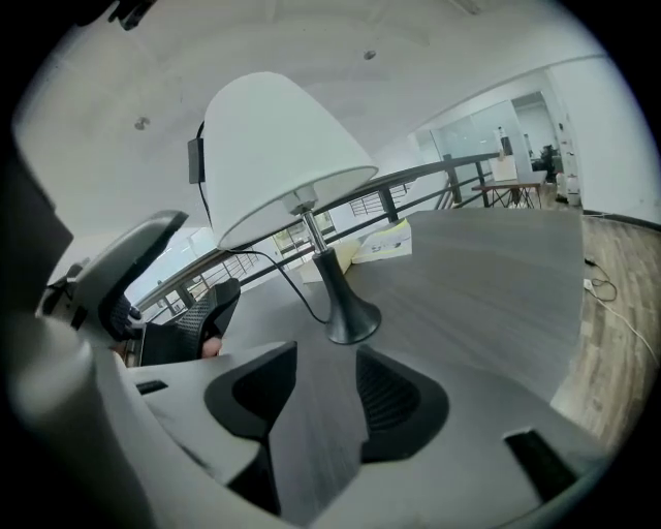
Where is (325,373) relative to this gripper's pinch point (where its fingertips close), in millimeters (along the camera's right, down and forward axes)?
(0, 99, 82)

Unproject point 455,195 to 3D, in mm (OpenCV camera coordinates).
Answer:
(2725, -1473, 2720)

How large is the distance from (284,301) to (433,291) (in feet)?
1.277

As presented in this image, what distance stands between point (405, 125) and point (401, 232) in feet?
15.394

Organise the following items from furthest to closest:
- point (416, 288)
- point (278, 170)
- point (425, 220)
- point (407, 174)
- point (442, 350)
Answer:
point (407, 174), point (425, 220), point (416, 288), point (442, 350), point (278, 170)

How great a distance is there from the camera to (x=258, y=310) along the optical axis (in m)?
0.461

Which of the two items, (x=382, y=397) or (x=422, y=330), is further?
(x=422, y=330)

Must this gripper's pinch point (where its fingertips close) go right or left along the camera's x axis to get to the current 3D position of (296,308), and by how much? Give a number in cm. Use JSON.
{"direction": "left", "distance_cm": 8.1}

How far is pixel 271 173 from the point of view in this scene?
3.71 inches

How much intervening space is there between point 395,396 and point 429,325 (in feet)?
0.576

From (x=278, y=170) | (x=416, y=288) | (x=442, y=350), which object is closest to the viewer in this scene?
(x=278, y=170)

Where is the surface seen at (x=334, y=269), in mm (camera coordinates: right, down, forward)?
(4, 8, 208)

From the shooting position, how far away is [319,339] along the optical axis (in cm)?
25.6

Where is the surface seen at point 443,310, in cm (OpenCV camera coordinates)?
(16.9, 7.1, 20.0)

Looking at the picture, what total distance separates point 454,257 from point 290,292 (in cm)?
46.5

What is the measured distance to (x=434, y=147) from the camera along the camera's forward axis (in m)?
3.417

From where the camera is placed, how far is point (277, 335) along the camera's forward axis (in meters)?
0.309

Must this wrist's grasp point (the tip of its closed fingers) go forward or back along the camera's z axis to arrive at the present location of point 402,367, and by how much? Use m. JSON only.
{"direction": "back", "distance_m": 0.045}

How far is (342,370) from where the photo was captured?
0.185 metres

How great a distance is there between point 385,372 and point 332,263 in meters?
0.153

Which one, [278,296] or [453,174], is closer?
[278,296]

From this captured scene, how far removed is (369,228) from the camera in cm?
100.2

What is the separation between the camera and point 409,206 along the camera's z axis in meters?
1.008

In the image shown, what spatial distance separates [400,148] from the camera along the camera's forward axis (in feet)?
11.200

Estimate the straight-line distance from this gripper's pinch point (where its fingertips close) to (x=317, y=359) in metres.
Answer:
0.146

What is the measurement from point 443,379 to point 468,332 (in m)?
0.072

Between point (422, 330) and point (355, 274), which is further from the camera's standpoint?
point (355, 274)
